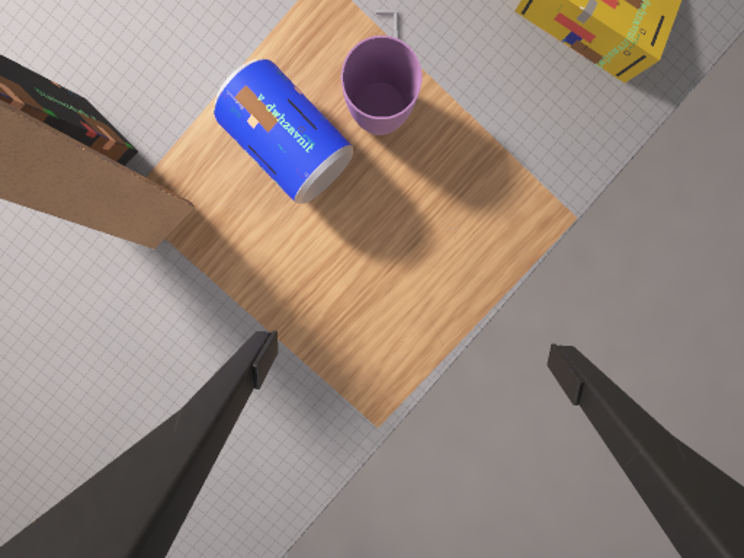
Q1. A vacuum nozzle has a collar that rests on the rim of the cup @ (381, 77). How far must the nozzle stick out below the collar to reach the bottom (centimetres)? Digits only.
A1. 7.2

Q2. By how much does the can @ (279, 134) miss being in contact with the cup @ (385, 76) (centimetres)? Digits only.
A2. 1.9

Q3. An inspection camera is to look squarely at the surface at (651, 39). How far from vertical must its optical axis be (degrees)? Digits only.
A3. 24

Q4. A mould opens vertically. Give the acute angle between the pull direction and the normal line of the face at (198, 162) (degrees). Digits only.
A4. 0

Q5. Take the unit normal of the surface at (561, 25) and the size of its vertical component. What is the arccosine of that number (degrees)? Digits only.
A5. 90

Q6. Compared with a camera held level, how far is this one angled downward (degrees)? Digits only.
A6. 85

